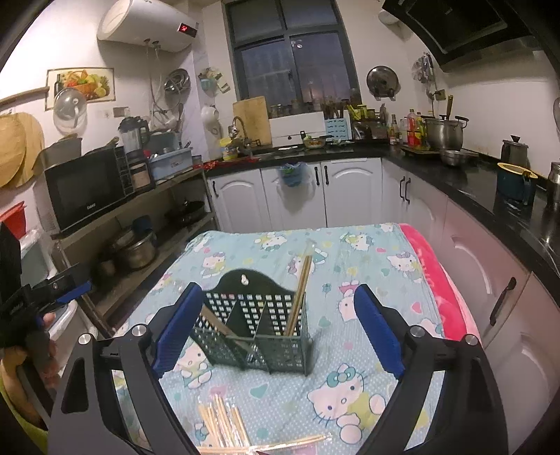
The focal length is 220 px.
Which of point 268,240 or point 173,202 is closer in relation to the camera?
point 268,240

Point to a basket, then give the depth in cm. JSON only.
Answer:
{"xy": [256, 336], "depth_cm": 25.0}

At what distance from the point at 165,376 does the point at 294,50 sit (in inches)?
93.20

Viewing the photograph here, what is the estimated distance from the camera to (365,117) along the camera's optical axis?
1.49 m

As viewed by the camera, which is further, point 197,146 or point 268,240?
point 197,146

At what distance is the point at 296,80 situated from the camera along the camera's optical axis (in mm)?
1652

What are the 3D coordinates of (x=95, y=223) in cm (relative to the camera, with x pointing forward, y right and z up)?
(64.7, -75.5, 2.9)

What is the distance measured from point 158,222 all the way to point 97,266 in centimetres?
65.7

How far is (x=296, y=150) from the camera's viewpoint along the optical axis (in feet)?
5.29

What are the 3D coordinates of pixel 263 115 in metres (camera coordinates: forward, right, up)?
(1.723, -0.130, 1.019)

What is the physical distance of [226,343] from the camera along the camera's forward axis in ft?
0.88

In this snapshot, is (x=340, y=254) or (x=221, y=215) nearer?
(x=340, y=254)

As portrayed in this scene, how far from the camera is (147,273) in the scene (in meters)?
0.94

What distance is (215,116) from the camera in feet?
5.41

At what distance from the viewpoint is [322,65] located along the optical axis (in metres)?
1.53

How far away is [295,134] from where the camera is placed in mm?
1767

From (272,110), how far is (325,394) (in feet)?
6.64

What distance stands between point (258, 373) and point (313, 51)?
227.8cm
